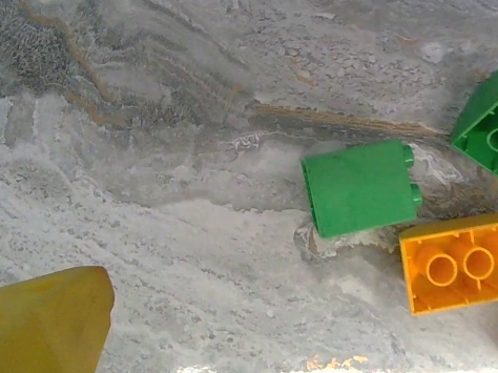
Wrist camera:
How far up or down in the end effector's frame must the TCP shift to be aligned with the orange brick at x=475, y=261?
5.3 cm down.
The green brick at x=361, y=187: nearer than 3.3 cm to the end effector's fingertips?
Nope.
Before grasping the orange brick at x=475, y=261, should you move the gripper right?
Yep.
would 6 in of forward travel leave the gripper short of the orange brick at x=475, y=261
Nope.
